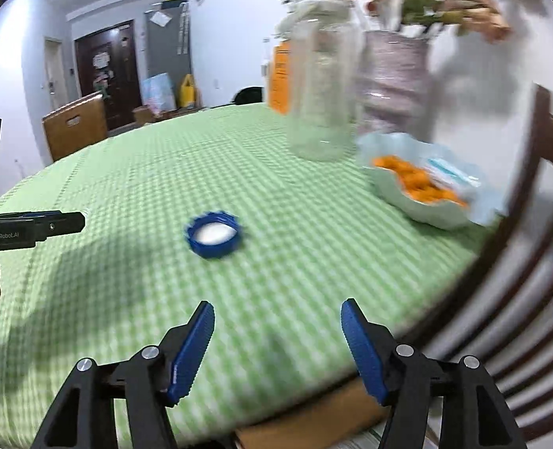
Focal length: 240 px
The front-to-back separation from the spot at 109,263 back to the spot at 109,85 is 2799 millimeters.
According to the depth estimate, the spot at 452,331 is 303 millimeters from the camera.
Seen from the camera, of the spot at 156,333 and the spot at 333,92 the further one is the spot at 333,92.
